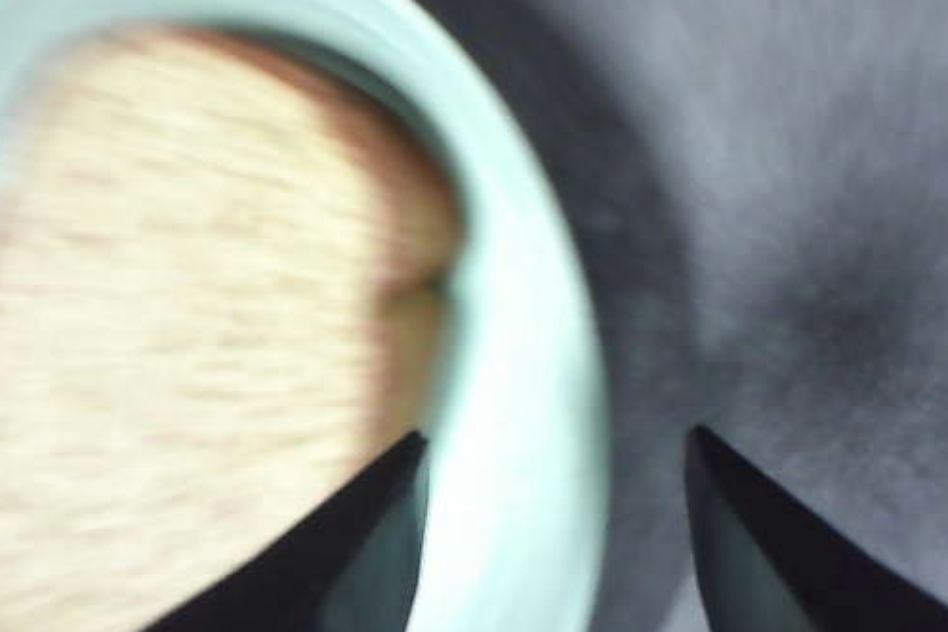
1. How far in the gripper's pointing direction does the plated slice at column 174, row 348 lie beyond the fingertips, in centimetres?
4.8
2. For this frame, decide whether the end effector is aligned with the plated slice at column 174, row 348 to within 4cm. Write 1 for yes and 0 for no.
0
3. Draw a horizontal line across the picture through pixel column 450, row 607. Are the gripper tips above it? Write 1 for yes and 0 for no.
1
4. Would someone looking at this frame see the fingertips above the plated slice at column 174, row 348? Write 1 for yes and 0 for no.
0
